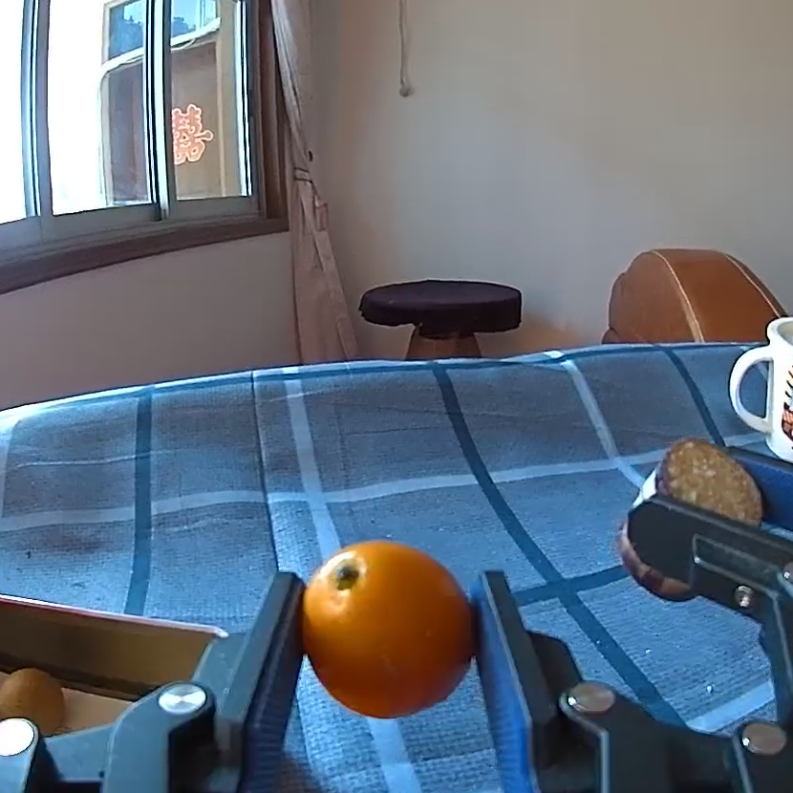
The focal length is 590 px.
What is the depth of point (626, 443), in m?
0.395
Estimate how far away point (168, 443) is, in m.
0.353
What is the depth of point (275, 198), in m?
2.167
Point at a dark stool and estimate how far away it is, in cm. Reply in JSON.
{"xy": [449, 313], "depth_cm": 198.6}
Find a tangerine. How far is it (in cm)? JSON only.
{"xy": [385, 615], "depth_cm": 9.8}
